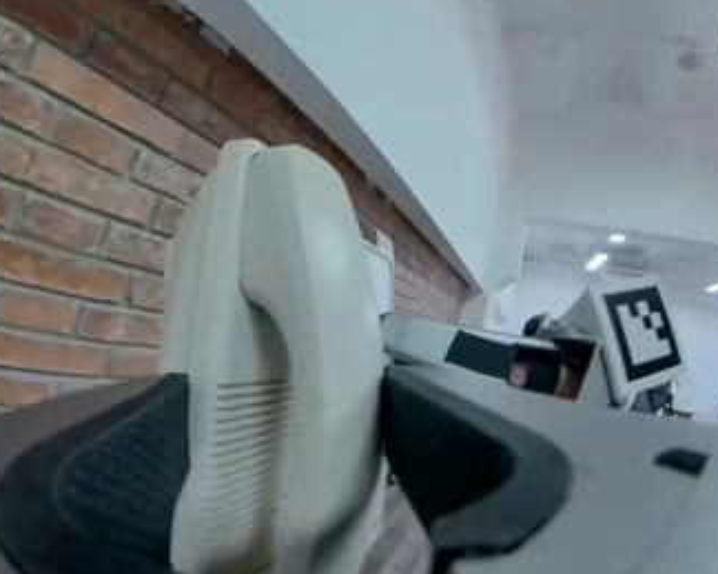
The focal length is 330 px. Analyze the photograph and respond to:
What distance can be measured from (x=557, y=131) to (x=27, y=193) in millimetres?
3558

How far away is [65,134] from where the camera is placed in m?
0.278

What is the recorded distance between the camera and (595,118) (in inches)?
102.72

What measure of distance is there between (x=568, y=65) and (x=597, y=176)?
38.16 inches

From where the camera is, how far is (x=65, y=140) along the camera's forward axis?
282 mm

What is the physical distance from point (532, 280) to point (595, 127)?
14.373 feet

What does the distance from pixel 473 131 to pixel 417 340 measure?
1.470m

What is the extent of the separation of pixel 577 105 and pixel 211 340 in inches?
142.31

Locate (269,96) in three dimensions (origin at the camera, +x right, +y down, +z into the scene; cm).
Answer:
(-16.0, -35.4, 54.0)

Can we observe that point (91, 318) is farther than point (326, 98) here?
No

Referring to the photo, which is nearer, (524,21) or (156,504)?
(156,504)

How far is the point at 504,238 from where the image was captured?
280.4cm

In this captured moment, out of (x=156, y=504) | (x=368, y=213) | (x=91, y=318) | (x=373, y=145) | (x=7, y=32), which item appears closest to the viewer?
(x=156, y=504)

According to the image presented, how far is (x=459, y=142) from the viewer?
1222 mm

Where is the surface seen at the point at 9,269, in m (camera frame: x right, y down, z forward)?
(-0.405, 0.003, 0.270)

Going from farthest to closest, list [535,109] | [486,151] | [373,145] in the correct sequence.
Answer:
[535,109] → [486,151] → [373,145]

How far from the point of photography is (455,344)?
0.627 feet

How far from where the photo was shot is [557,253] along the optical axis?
637.1cm

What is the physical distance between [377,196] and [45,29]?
90.7 centimetres

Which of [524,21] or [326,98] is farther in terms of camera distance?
[524,21]

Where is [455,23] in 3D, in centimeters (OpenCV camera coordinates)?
(39.8, -92.5, 98.9)

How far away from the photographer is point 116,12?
0.265m

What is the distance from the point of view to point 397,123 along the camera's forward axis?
0.726 metres
